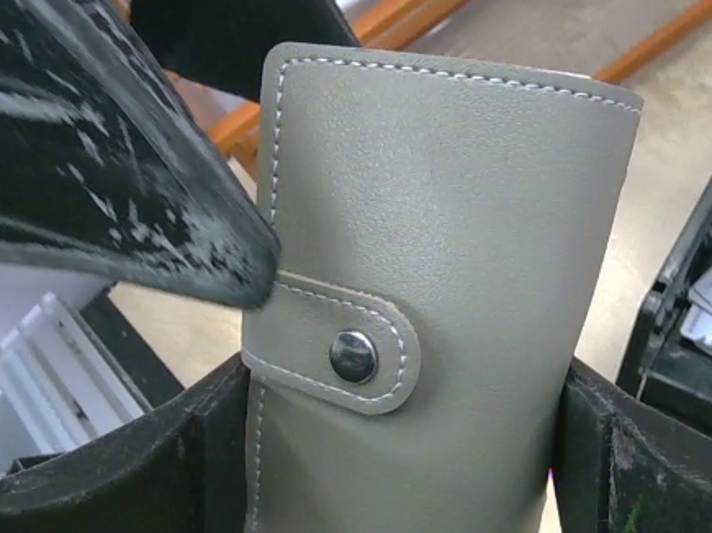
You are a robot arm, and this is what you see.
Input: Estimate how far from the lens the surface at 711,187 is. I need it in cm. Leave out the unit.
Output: 34.9
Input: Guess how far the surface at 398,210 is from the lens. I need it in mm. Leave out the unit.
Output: 110
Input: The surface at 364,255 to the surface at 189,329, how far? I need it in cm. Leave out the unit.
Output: 47.5
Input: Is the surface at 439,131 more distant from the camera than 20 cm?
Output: no
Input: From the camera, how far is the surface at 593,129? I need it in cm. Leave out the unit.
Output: 11.0
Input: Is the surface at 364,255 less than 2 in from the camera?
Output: no
